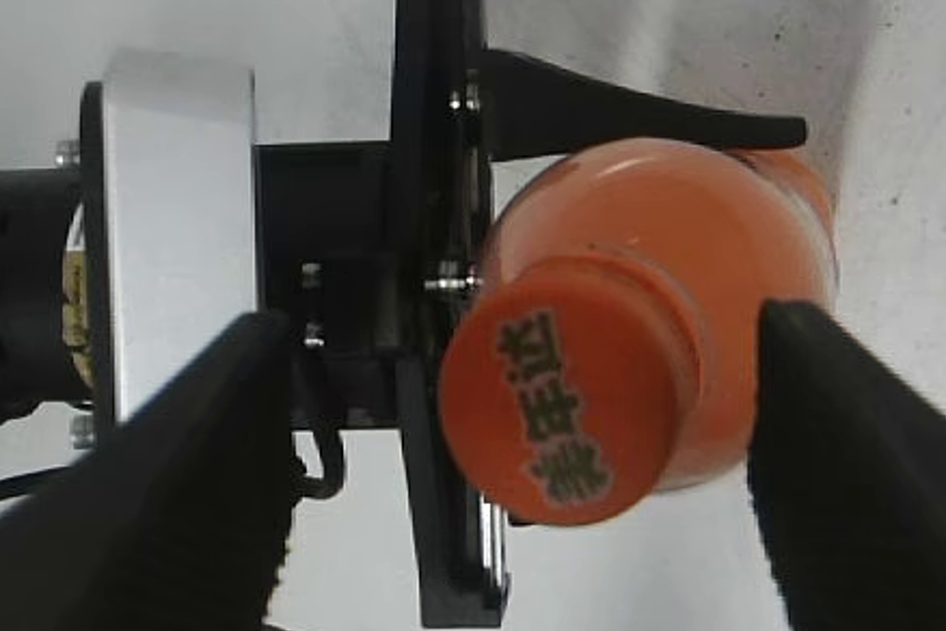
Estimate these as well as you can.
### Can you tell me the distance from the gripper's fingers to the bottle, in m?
about 0.011 metres

